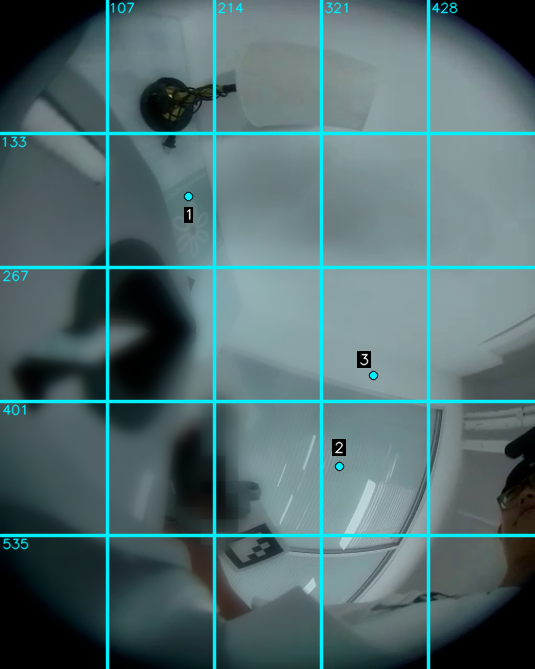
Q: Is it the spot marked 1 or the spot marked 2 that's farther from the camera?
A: The spot marked 2 lies farther out.
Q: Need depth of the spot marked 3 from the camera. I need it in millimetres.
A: Its depth is about 854 mm.
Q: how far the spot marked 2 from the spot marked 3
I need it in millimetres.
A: Around 576 mm, point to point.
